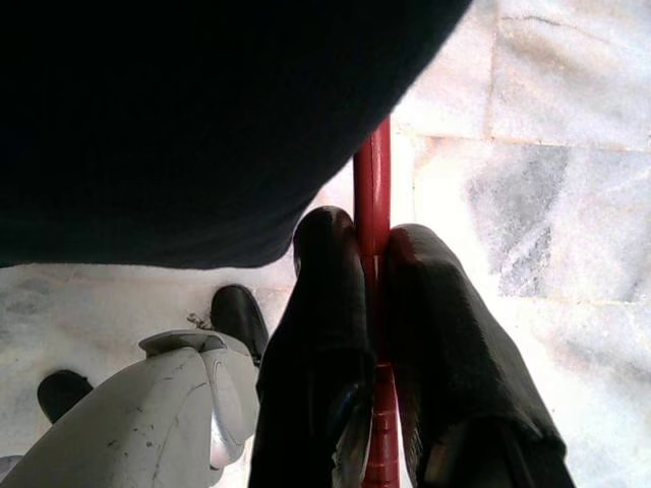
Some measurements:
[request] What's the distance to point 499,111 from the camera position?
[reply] It's 67.0 cm away.
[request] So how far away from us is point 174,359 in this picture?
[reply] The camera is 26.3 cm from point 174,359.
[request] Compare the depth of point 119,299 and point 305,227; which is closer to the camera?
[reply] Looks like point 305,227.
